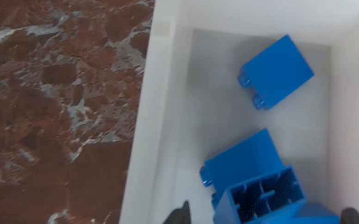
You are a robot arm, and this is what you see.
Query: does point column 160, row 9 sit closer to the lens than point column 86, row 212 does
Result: yes
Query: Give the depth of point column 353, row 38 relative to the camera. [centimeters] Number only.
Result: 16
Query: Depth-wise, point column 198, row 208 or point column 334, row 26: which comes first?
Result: point column 334, row 26
